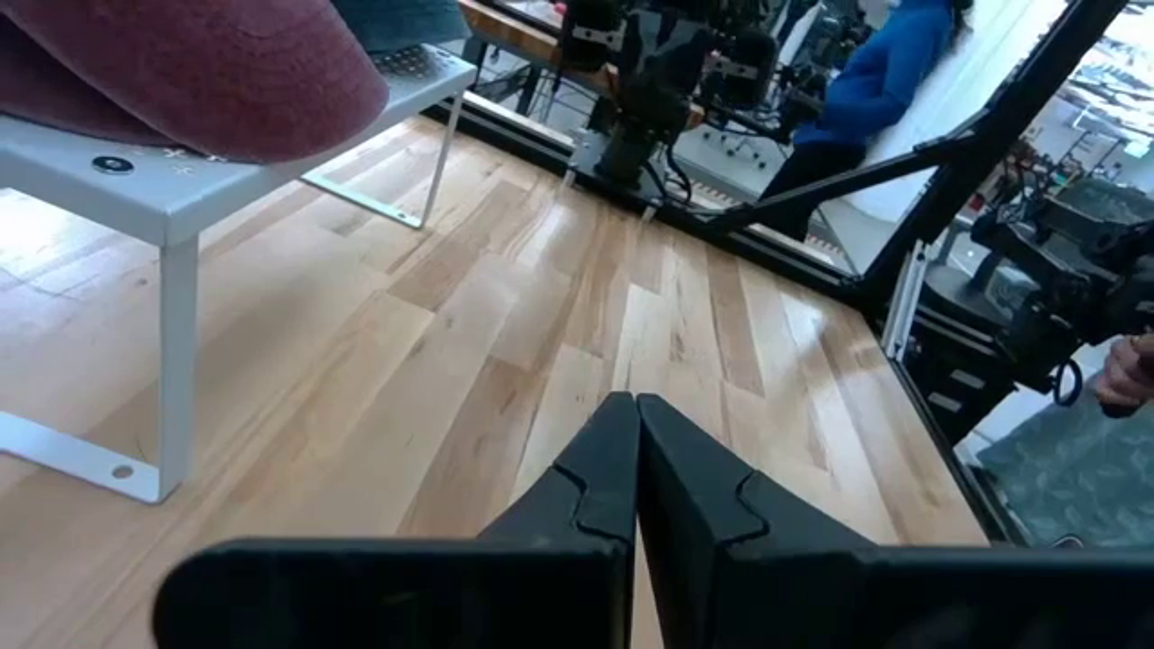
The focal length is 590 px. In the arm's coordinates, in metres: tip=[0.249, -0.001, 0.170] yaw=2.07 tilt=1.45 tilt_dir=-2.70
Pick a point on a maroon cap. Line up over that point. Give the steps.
Maroon cap: pixel (199, 73)
Going straight down, the gripper lands: below the picture
Gap right in the picture: about -0.138 m
Gap up in the picture: about 0.102 m
Picture right, in the arm's axes = (cos(yaw), sin(yaw)) = (cos(2.07), sin(2.07)) = (-0.479, 0.878)
Picture up, in the arm's axes = (-sin(yaw), cos(yaw)) = (-0.878, -0.479)
Move = gap right * picture right + gap up * picture up = -0.138 * (-0.479, 0.878) + 0.102 * (-0.878, -0.479) = (-0.023, -0.170) m
Target = tip + move = (0.249, -0.001) + (-0.023, -0.170) = (0.226, -0.171) m
Distance to move = sqrt((-0.023)^2 + (-0.170)^2) = 0.172 m
Lined up before the move (within 0.02 m)? 0.172 >= 0.02, so no
